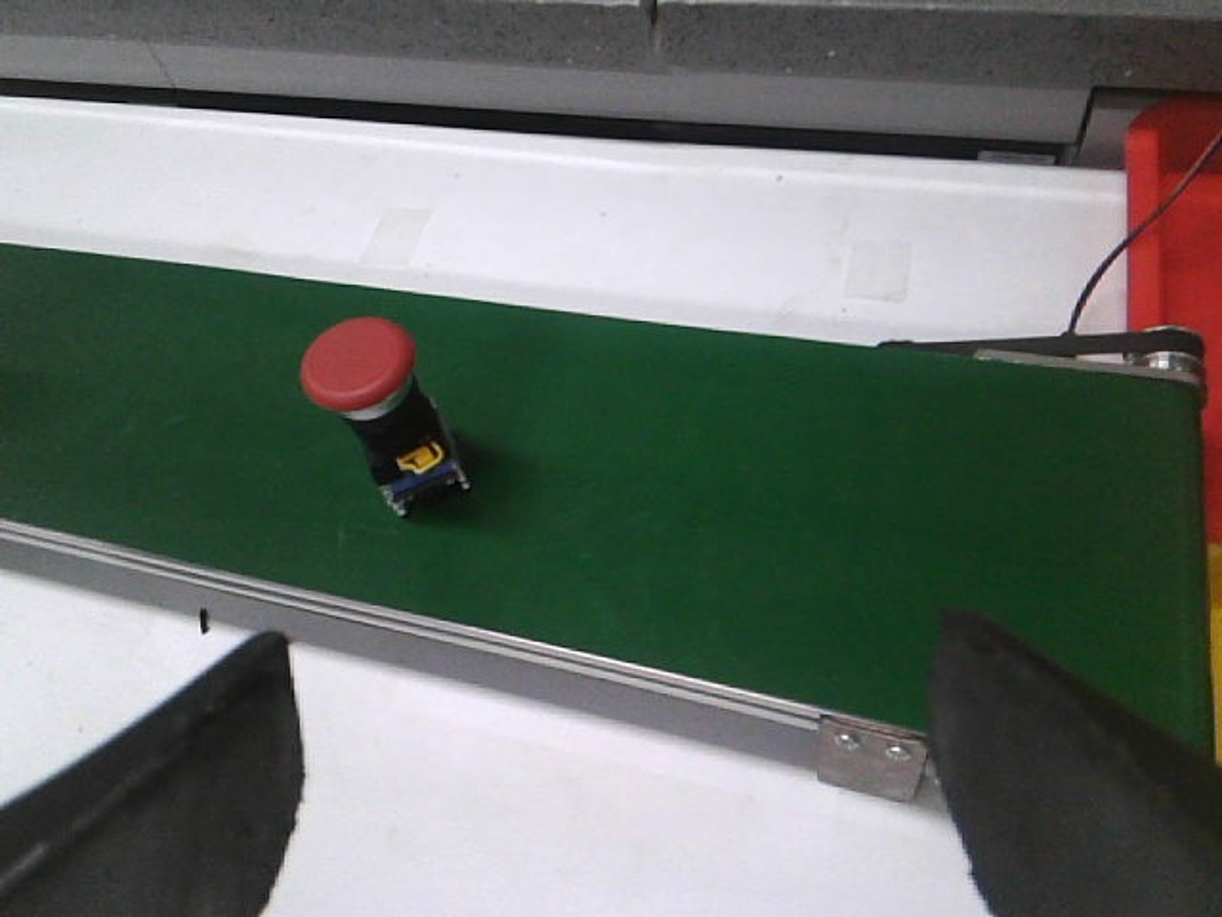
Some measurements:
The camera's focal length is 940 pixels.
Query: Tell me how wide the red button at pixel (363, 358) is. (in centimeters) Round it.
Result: 4 centimeters
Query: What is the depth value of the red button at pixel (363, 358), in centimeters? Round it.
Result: 30 centimeters
